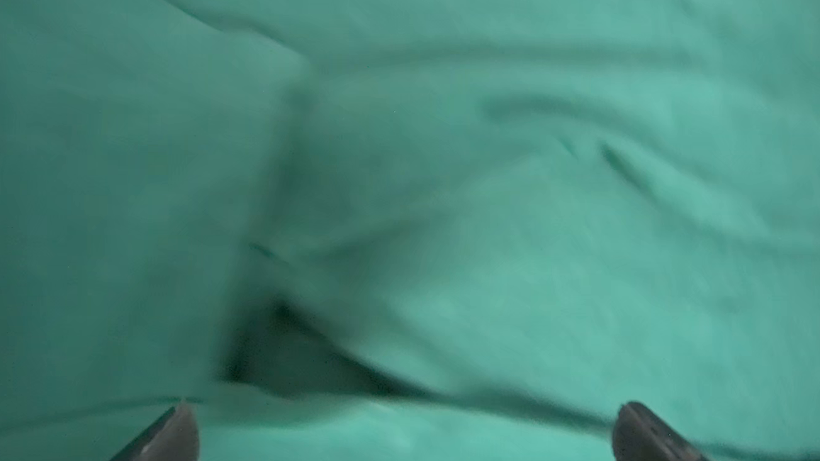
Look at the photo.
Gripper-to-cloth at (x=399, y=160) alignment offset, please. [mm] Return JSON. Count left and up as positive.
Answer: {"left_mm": 1, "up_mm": 26}
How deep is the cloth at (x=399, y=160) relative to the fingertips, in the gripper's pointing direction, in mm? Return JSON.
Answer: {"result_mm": 82}
